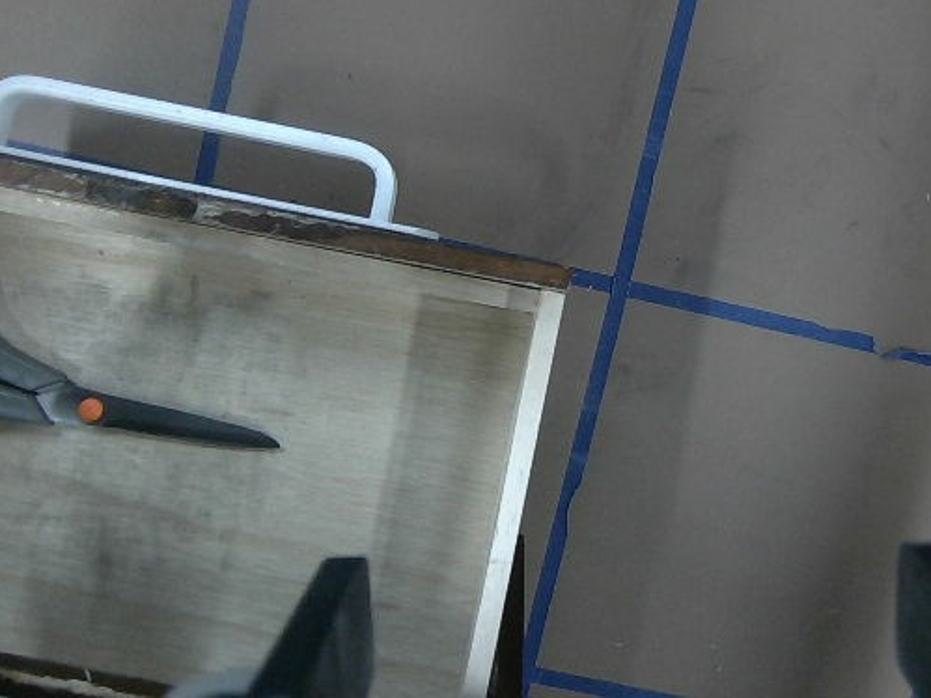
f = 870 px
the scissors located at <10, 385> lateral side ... left
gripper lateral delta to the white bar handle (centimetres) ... 23 left
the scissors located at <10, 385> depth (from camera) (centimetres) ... 37
